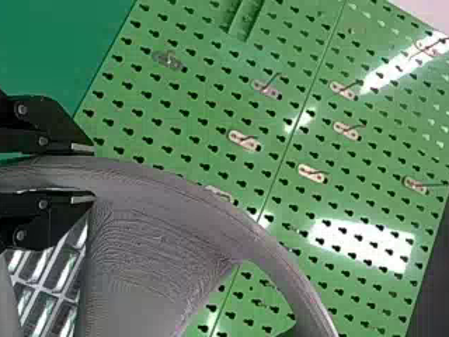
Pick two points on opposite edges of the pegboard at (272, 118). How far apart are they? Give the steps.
Real size ~ 96.4 cm
Opposite edges: (120, 34), (441, 211)
Apparent size = sqrt((441 - 120)**2 + (211 - 34)**2) = 367 px
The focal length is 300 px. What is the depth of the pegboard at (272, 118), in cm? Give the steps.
Distance from the camera = focal length * real size / apparent size = 300 * 96.4 / 367 = 78.8 cm
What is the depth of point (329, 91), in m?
0.805
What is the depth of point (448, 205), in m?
0.899
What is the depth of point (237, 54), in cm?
77.1
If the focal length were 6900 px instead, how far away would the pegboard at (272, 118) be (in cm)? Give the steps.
Distance from the camera = focal length * real size / apparent size = 6900 * 96.4 / 367 = 1812.4 cm
